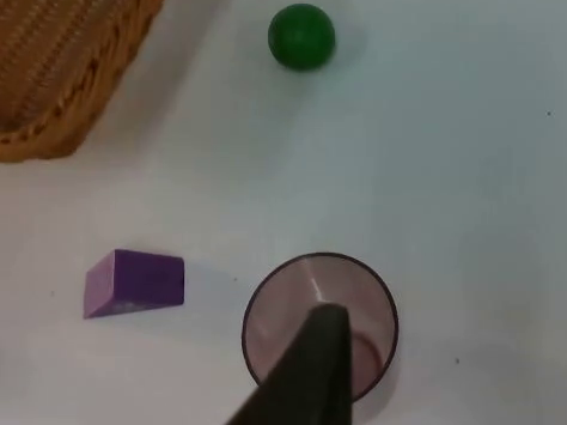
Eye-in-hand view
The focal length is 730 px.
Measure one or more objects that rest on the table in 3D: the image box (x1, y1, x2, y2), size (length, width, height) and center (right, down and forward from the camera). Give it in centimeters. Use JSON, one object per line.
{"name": "purple block", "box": [84, 249, 184, 318], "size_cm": [5.6, 3.1, 3.2], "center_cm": [-8.6, 4.1, 43.9]}
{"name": "green ball", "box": [268, 4, 335, 71], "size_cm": [4.0, 3.5, 3.9], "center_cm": [1.4, -11.2, 48.2]}

